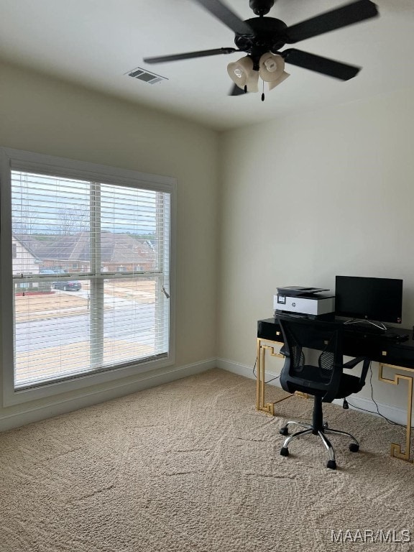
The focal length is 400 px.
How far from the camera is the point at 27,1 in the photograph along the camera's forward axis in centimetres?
216

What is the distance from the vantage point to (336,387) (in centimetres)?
262

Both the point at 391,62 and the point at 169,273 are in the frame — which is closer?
the point at 391,62

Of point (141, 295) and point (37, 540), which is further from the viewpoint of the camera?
point (141, 295)

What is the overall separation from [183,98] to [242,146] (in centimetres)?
105

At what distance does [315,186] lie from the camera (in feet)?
12.5

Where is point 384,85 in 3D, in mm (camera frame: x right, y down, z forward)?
(1426, -1524, 3188)

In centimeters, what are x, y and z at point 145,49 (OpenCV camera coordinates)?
(-41, -152, 267)

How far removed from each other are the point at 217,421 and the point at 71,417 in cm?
121

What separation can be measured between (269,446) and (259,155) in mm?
2876

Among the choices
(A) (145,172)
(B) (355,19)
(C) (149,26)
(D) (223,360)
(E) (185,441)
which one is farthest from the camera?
(D) (223,360)

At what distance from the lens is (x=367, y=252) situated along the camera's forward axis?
3.48 metres

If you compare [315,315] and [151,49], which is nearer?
[151,49]

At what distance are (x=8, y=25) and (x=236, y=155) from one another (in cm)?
257

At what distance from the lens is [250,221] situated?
4.37m

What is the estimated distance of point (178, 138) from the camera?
13.6 feet

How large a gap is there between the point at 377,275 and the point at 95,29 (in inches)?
110

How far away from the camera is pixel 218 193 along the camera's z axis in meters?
4.64

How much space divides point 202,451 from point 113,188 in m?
2.35

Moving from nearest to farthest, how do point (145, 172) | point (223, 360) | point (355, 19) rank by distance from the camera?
point (355, 19) < point (145, 172) < point (223, 360)

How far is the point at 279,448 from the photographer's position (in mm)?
2850

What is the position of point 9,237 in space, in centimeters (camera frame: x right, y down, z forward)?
(-147, -29, 296)

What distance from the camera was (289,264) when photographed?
13.3 ft
